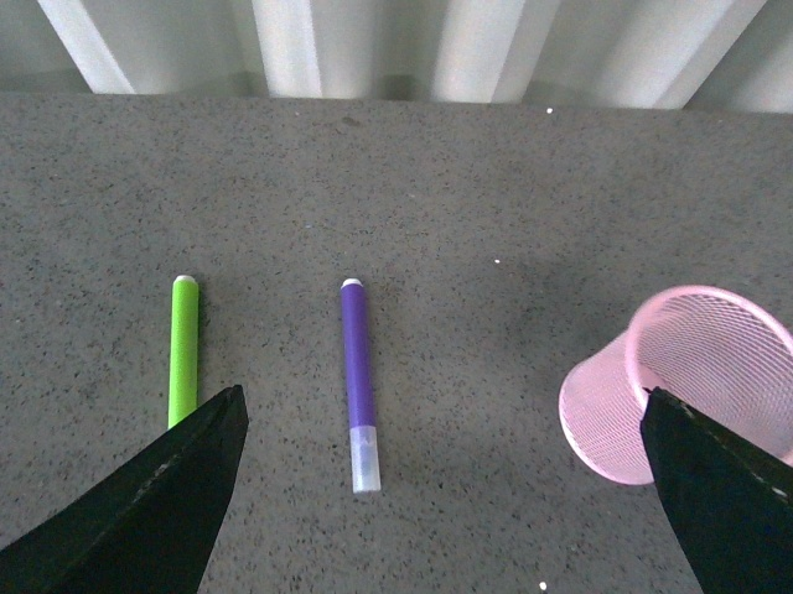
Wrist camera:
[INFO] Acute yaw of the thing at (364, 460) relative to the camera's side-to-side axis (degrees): 84°
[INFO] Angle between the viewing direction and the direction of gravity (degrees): 28°
